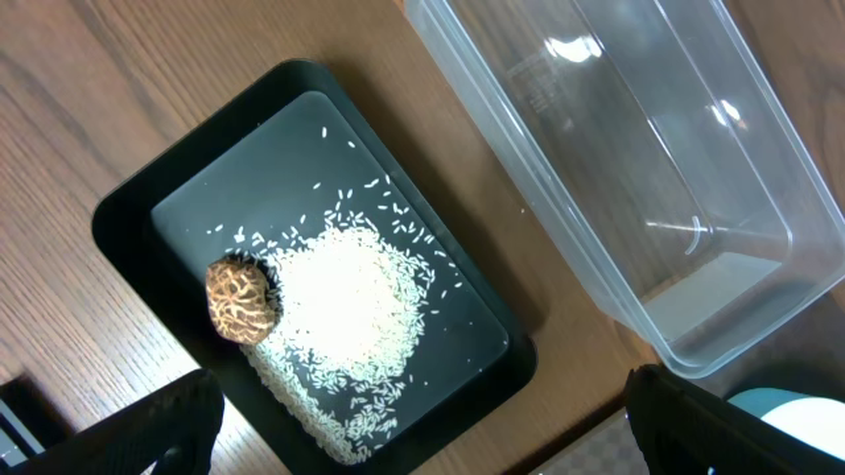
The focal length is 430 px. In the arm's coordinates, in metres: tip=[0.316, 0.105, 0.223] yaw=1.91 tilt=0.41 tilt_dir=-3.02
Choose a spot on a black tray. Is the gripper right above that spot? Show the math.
Black tray: pixel (215, 184)
Going straight down, the gripper lands at: (395, 266)
Error right in the picture ≈ -0.131 m
Error up in the picture ≈ 0.060 m
Picture right, in the arm's axes = (cos(yaw), sin(yaw)) = (cos(1.91), sin(1.91)) = (-0.333, 0.943)
Picture up, in the arm's axes = (-sin(yaw), cos(yaw)) = (-0.943, -0.333)
Move = error right * picture right + error up * picture up = -0.131 * (-0.333, 0.943) + 0.060 * (-0.943, -0.333) = (-0.013, -0.144) m
Target = tip + move = (0.316, 0.105) + (-0.013, -0.144) = (0.303, -0.039) m
Length of the move = sqrt((-0.013)^2 + (-0.144)^2) = 0.145 m
Lined up (within 0.02 m)? 0.145 >= 0.02, so no
